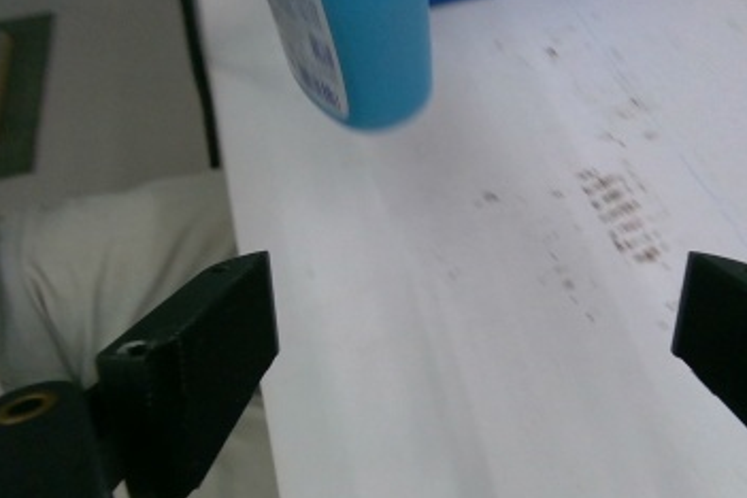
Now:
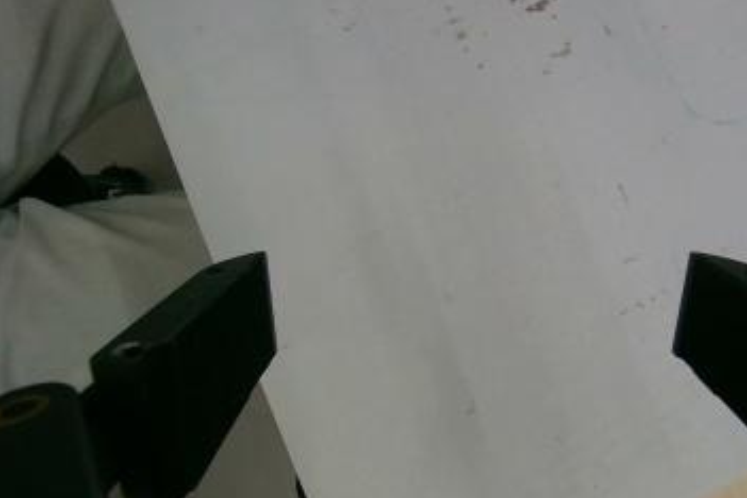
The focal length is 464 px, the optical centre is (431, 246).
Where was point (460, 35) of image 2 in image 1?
[567, 283]
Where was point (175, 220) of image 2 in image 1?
[248, 438]
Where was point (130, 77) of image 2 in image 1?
hidden
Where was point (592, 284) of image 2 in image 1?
out of view
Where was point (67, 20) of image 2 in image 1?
[193, 238]
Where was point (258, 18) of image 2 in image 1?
[366, 263]
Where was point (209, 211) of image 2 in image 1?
[291, 470]
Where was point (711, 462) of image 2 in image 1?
out of view
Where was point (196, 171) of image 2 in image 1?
[285, 421]
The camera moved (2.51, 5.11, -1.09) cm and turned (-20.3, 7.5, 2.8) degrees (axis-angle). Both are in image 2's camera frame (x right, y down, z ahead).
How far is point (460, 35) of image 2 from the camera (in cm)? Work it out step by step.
Same point in image 1: (567, 283)
Lens distortion: small
Corrected for the turn = (567, 283) rotated by (20.3, -7.5, -2.8) degrees = (504, 111)
Parallax in y = 111 - 35 = 76 px
Pixels from centre = 111 - 246 = -135 px
Depth = (focal length · move down - pixels from centre · move ahead) / parallax = (464 · 5.11 - (-135) · (-1.09)) / 76 = (2371.04 - 147.15) / 76 = 2223.89 / 76 = 29.3 cm
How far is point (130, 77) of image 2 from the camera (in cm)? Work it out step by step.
Same point in image 1: hidden, so can't triangulate
Depth ≈ 44.8 cm
